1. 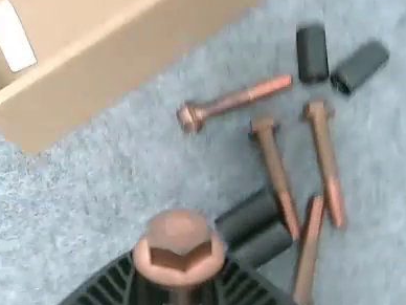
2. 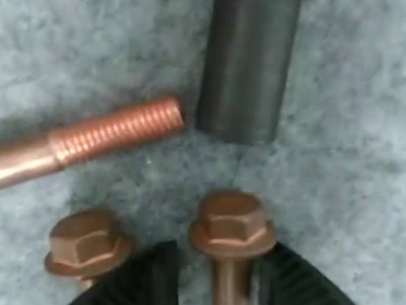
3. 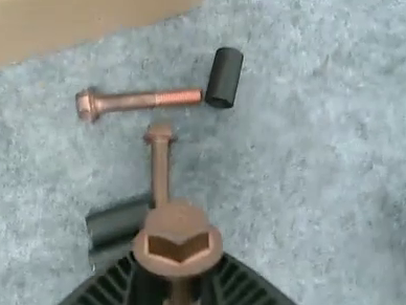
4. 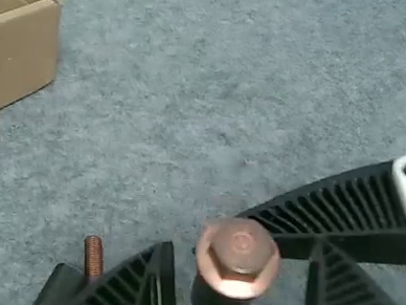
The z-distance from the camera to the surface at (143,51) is 16.1 inches.
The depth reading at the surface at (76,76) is 14.4 inches.
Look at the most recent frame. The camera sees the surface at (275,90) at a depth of 16.6 inches.
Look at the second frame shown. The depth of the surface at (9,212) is 4.6 inches.
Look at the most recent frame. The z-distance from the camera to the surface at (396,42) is 21.4 inches.
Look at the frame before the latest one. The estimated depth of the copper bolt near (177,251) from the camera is 4.3 inches.
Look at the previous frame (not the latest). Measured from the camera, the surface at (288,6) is 13.0 inches away.
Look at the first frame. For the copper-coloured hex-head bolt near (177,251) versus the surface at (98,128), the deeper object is the surface at (98,128).
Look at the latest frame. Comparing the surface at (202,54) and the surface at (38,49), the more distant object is the surface at (202,54).
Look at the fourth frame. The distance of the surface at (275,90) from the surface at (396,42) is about 8.2 inches.
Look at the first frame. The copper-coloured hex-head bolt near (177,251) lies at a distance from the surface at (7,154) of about 9.0 inches.
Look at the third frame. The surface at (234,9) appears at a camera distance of 12.6 inches.
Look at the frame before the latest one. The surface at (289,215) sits 11.6 inches from the camera.
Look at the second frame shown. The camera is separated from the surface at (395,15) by 4.3 inches.
